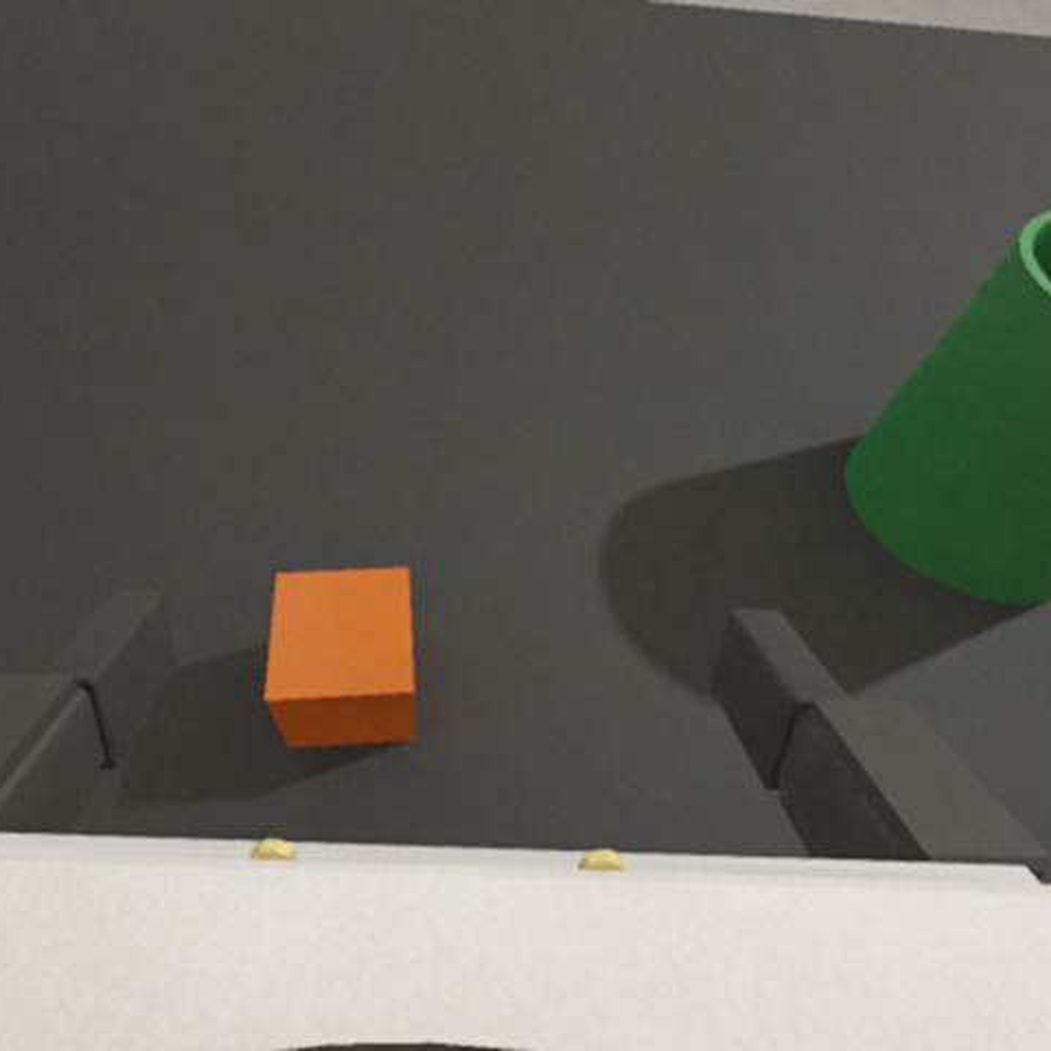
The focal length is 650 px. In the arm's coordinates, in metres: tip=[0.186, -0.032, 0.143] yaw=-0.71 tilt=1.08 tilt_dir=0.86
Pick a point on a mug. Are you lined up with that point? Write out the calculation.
Mug: at (1023, 421)
Going straight down, the gripper lands at: (438, 747)
Error right in the picture ≈ 0.153 m
Error up in the picture ≈ 0.072 m
Picture right, in the arm's axes = (cos(yaw), sin(yaw)) = (cos(-0.71), sin(-0.71)) = (0.758, -0.652)
Picture up, in the arm's axes = (-sin(yaw), cos(yaw)) = (0.652, 0.758)
Move = error right × picture right + error up × picture up = 0.153 × (0.758, -0.652) + 0.072 × (0.652, 0.758) = (0.163, -0.045) m
Target = tip + move = (0.186, -0.032) + (0.163, -0.045) = (0.349, -0.077) m
Length of the move = √(0.163² + (-0.045)²) = 0.169 m
Lined up (within 0.02 m)? 0.169 ≥ 0.02, so no
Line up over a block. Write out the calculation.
Block: at (342, 657)
Going straight down, the gripper lands at: (438, 747)
Error right in the picture ≈ -0.024 m
Error up in the picture ≈ 0.010 m
Picture right, in the arm's axes = (cos(yaw), sin(yaw)) = (cos(-0.71), sin(-0.71)) = (0.758, -0.652)
Picture up, in the arm's axes = (-sin(yaw), cos(yaw)) = (0.652, 0.758)
Move = error right × picture right + error up × picture up = -0.024 × (0.758, -0.652) + 0.010 × (0.652, 0.758) = (-0.012, 0.023) m
Target = tip + move = (0.186, -0.032) + (-0.012, 0.023) = (0.174, -0.009) m
Length of the move = √((-0.012)² + 0.023²) = 0.026 m
Lined up to begin with (within 0.02 m)? 0.026 ≥ 0.02, so no
